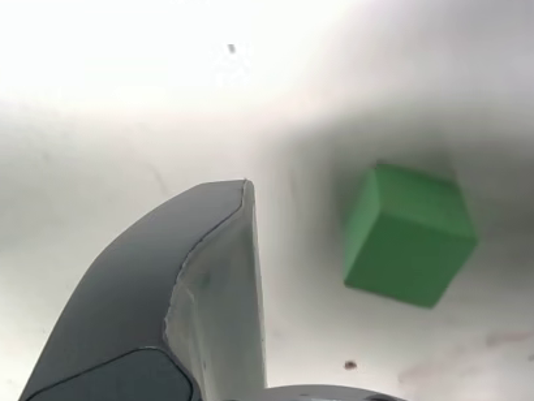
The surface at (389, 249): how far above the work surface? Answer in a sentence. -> It's 1.6 inches up.
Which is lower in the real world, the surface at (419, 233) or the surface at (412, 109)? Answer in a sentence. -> It's the surface at (412, 109).
